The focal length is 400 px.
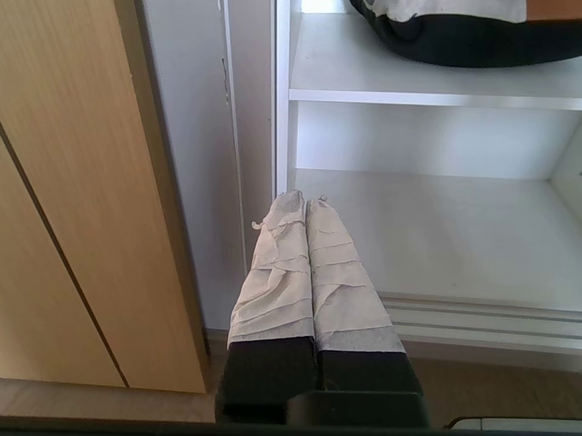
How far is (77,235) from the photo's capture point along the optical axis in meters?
0.492

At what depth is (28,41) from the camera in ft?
1.112

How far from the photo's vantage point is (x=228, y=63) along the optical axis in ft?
1.518

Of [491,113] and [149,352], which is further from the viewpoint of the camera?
[491,113]

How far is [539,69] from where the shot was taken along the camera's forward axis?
2.230 feet

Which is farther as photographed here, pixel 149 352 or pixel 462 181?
pixel 462 181

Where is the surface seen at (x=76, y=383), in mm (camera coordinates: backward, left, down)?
(-768, 436, 335)

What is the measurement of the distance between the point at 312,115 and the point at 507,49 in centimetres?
49.8

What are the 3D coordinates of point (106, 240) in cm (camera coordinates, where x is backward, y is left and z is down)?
(-49.5, 23.8, 2.8)

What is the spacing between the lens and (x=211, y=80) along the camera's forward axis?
468 millimetres

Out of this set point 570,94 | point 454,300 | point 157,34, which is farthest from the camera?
point 454,300

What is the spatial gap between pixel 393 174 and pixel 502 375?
1.847 feet

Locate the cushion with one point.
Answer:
[481,37]

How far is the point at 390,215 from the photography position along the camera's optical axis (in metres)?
1.025

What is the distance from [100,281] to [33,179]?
7.08 inches

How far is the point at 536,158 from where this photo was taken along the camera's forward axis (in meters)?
1.135

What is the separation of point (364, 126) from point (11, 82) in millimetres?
840

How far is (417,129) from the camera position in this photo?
3.500ft
